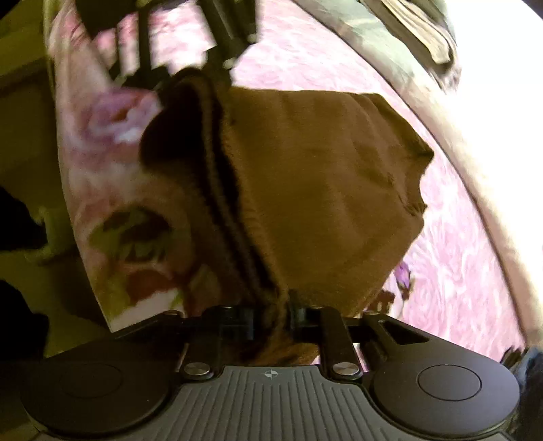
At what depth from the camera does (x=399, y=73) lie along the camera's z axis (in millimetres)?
533

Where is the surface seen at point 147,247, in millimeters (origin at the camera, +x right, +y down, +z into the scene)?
(-83, 7, 149)

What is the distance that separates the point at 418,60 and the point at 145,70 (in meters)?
0.896

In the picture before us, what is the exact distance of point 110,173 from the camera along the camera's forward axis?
0.154 m

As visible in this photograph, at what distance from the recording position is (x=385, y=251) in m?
0.212

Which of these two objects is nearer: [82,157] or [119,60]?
[119,60]

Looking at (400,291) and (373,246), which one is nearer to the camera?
(373,246)

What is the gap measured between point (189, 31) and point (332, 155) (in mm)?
308

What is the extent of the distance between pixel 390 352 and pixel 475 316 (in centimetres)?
42.6

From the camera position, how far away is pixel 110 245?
0.456 feet

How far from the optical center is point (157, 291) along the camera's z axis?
0.470ft

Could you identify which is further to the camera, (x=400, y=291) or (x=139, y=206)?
(x=400, y=291)

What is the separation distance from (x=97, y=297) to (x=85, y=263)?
0.024m

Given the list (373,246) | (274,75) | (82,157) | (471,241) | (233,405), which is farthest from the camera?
(471,241)

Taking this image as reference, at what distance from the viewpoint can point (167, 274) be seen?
149 millimetres

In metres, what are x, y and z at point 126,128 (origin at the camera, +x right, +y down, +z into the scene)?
(-0.126, -0.092, 0.172)

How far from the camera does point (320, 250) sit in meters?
0.183

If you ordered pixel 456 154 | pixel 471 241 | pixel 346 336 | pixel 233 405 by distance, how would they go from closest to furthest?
pixel 233 405 → pixel 346 336 → pixel 471 241 → pixel 456 154

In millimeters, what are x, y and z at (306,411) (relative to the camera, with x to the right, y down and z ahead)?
(7, 36, 42)

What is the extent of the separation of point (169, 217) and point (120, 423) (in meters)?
0.142

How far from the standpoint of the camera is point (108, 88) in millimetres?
179

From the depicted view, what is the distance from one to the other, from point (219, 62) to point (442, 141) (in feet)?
2.127

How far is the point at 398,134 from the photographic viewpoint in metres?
0.322
